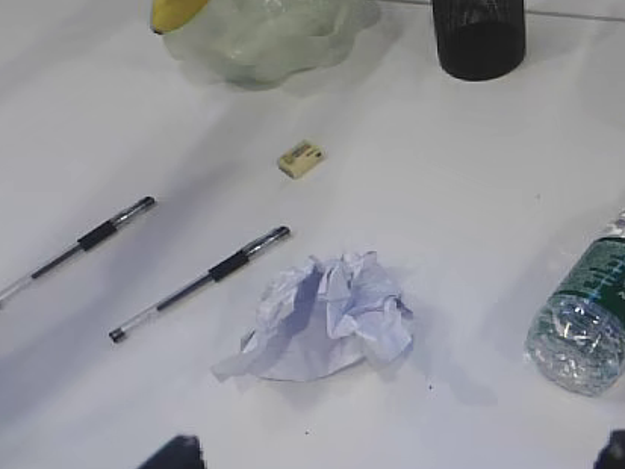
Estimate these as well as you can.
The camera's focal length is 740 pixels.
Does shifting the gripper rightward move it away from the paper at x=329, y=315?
yes
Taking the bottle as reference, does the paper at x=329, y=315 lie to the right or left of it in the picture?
left
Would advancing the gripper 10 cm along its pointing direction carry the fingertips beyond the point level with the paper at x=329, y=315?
no
